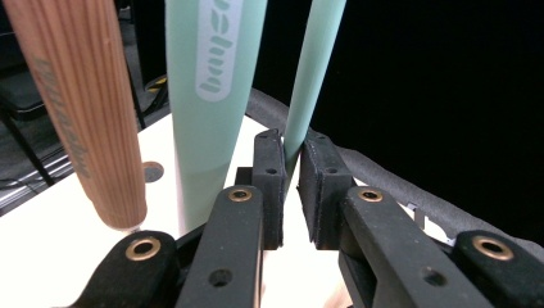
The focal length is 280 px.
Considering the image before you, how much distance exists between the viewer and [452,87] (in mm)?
1001

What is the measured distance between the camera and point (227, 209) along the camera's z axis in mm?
69

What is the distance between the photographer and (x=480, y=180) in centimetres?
118.2

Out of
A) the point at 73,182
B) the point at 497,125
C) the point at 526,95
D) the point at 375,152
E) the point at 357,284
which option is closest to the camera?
the point at 357,284

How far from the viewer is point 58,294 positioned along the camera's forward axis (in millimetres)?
337

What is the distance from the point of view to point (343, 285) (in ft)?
1.38

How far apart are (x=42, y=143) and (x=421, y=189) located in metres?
1.77

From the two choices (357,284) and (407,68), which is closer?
(357,284)

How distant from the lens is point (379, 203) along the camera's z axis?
71 millimetres

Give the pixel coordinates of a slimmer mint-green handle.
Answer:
[312, 71]

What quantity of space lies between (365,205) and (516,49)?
1.14 meters

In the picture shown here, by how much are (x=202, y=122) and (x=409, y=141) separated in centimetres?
128.2

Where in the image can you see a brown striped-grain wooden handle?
(82, 109)

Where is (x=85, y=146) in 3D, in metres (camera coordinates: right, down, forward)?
(-0.053, -0.002, 0.079)

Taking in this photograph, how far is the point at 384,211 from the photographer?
68mm

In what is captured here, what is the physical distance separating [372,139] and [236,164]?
0.90m

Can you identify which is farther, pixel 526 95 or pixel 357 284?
pixel 526 95

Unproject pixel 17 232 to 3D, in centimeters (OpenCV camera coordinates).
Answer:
(-34.4, 10.6, 37.4)

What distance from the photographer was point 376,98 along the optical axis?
113.2cm
